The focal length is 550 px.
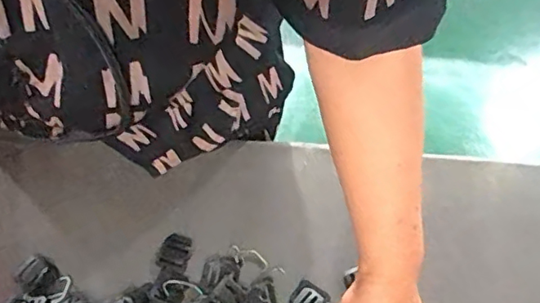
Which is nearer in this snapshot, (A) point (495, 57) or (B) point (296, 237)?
(B) point (296, 237)

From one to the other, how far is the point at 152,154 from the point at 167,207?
0.190ft

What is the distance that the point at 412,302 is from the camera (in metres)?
0.430

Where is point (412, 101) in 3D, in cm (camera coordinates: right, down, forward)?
(9.9, -3.5, 38.1)

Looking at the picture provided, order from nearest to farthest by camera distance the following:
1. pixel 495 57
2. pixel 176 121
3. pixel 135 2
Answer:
1. pixel 135 2
2. pixel 176 121
3. pixel 495 57

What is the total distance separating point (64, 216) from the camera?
0.544 meters

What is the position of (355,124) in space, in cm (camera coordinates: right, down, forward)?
(6.1, -1.9, 38.5)

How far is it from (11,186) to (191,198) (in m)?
0.182

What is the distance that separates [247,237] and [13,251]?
224 mm

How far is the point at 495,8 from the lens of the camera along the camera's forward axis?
160.8cm

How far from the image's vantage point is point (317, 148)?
0.598 metres

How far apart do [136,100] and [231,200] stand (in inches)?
9.74

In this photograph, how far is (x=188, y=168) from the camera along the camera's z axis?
57.5 centimetres

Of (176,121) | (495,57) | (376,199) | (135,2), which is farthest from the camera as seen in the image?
(495,57)

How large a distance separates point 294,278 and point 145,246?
0.147 metres

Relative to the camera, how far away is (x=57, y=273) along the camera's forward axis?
520 mm

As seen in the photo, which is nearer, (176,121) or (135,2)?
(135,2)

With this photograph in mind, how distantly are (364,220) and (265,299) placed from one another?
0.147 meters

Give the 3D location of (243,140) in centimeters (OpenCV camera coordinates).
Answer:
(-3.0, -1.2, 60.1)

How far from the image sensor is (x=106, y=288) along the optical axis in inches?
20.03

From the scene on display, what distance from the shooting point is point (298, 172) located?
579 mm

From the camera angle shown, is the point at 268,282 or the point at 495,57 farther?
the point at 495,57

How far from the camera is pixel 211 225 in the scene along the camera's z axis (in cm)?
54.3
